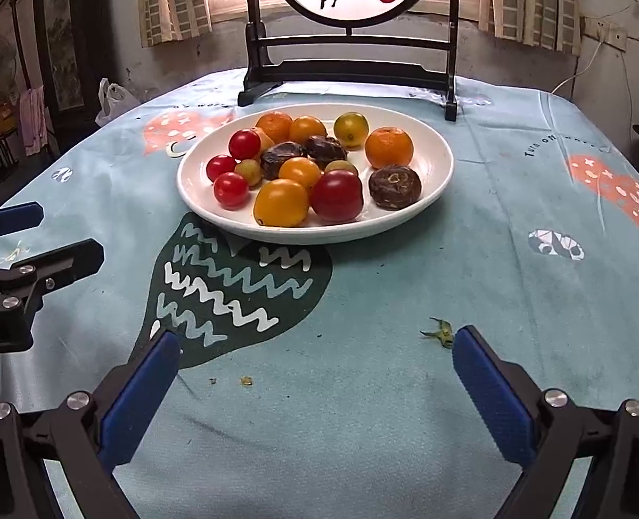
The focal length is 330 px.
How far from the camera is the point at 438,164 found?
27.7cm

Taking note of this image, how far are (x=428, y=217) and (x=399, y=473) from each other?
19.7 centimetres

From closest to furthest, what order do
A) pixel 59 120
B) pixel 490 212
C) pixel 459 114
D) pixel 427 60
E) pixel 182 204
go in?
pixel 490 212, pixel 182 204, pixel 459 114, pixel 427 60, pixel 59 120

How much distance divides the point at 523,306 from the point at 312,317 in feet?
0.45

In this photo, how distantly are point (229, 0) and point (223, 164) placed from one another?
1.19 m

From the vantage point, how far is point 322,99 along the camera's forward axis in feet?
1.60

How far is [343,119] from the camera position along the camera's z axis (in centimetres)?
32.5

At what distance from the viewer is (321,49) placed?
3.298 feet

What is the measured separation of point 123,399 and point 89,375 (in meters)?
0.14

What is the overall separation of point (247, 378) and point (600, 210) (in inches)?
13.43

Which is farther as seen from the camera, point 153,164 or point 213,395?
point 153,164

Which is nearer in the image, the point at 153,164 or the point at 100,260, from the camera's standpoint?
the point at 100,260

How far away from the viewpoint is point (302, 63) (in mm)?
500

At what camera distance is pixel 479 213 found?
0.25 m

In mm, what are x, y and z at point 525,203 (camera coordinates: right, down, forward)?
(185, -47, 248)

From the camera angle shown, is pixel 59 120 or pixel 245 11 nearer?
pixel 245 11

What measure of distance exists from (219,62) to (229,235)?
1236 millimetres

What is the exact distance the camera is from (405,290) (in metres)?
0.20

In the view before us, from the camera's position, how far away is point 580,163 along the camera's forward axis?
0.972 ft

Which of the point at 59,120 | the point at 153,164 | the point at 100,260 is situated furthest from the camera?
the point at 59,120

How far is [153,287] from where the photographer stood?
220mm

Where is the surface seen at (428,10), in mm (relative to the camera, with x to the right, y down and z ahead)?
(361, -802, 795)

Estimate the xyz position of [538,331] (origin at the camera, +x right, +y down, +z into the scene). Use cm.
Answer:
(13.4, 4.6, 16.5)
